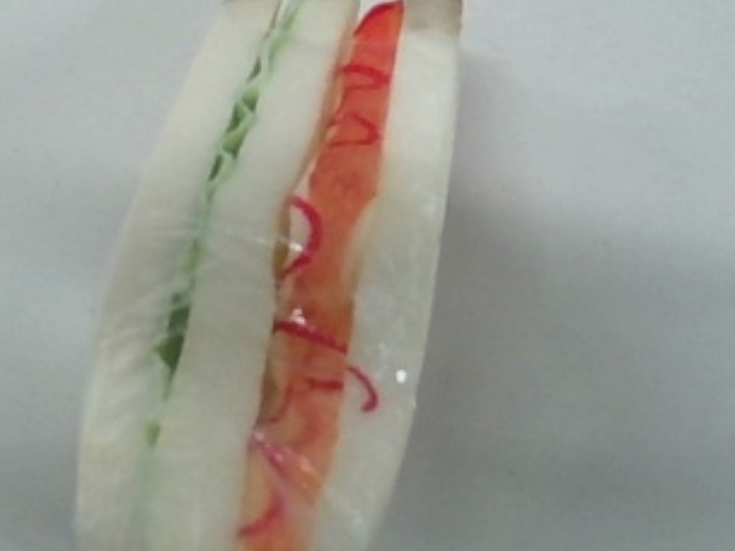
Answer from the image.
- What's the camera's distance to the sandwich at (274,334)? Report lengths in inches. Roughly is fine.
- 5 inches
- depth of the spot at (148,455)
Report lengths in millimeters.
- 123 millimeters
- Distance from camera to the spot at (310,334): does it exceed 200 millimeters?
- no
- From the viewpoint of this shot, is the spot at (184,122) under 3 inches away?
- no
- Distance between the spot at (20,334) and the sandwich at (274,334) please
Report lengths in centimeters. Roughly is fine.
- 13 centimeters
